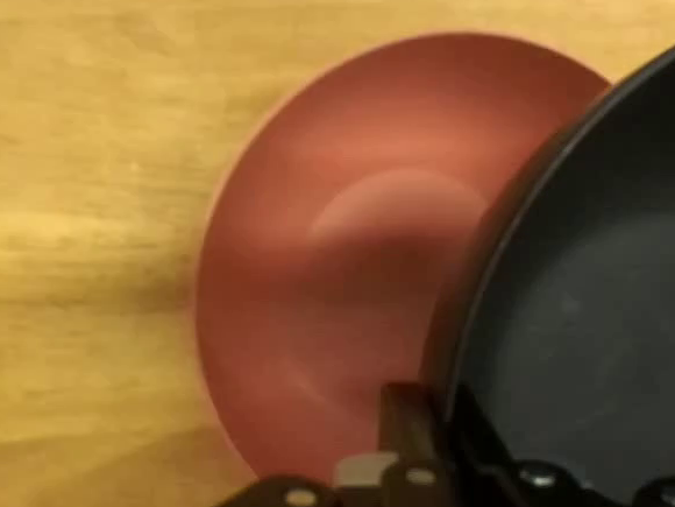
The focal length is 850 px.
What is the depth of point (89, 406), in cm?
33.5
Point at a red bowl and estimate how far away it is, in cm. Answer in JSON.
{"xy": [375, 168], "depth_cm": 32.2}
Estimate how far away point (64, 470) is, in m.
0.339
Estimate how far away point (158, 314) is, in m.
0.331
